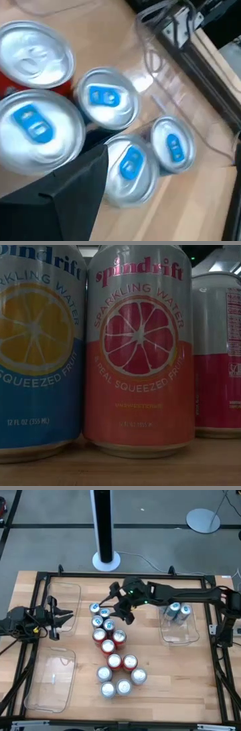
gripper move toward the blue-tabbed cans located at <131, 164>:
1.0 inches left, 1.2 inches down, 1.7 inches forward
